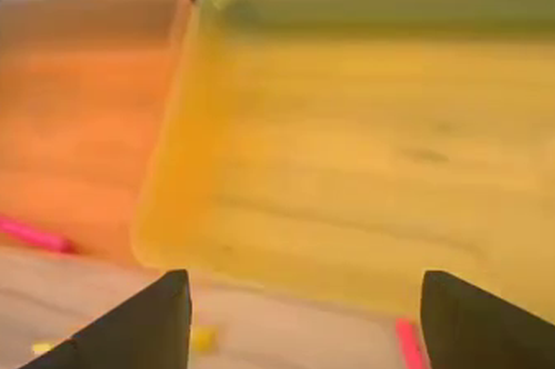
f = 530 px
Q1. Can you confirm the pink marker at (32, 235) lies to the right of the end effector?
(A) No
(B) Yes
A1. A

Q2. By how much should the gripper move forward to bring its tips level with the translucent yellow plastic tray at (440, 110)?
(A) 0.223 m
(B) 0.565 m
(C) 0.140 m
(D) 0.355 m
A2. A

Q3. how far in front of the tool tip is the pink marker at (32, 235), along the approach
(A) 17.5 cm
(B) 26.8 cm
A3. B

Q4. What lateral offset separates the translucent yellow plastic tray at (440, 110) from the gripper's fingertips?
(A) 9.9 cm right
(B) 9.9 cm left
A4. A

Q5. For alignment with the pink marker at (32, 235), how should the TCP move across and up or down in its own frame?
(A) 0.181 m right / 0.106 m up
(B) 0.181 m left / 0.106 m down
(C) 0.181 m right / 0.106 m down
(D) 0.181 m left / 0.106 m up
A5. B

